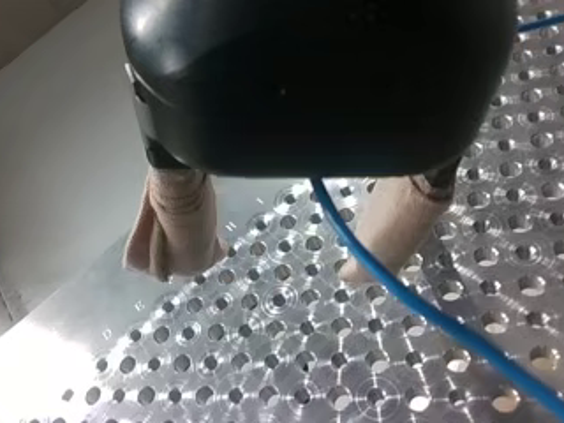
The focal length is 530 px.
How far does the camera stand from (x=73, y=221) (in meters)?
1.402

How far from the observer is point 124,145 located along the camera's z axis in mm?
1522

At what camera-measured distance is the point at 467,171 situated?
243 millimetres

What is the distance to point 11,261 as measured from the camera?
4.547 feet

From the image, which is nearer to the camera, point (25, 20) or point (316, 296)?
point (316, 296)

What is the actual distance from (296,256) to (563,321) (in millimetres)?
108

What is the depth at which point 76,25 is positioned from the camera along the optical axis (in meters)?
2.111

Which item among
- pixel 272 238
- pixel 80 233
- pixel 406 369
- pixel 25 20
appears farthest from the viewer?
pixel 25 20

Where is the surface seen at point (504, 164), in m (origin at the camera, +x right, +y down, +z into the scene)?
(0.097, -0.020, 0.239)

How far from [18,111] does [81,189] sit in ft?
1.980

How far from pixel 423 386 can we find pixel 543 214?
0.085 meters

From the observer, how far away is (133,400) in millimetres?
229

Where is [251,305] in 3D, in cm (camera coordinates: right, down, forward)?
(-1.4, 4.3, 23.9)

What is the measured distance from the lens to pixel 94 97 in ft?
5.676

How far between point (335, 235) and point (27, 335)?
168mm

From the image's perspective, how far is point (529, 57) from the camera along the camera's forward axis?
0.889ft

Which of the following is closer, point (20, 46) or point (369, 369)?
point (369, 369)
